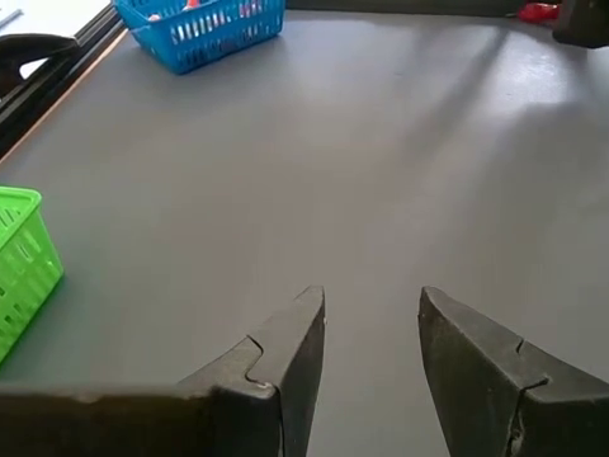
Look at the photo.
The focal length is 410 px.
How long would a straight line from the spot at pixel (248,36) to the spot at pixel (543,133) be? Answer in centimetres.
~29.4 cm
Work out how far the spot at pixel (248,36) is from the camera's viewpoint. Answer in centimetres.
~42.0 cm
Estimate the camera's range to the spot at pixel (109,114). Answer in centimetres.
~36.9 cm
